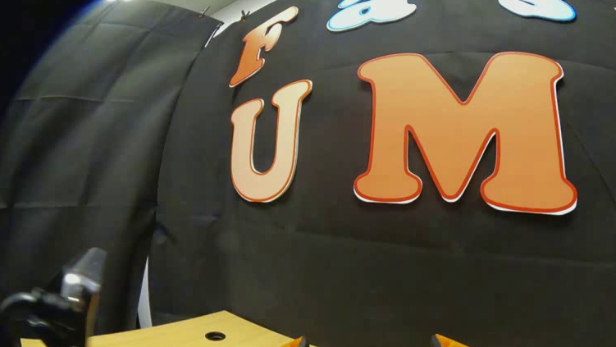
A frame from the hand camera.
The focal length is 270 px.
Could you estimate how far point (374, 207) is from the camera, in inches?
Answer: 16.7 inches
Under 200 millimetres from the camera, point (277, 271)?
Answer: no
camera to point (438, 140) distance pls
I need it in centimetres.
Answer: 36.5 centimetres
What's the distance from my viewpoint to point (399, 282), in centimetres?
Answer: 38.0 centimetres
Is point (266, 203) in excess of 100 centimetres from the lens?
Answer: no
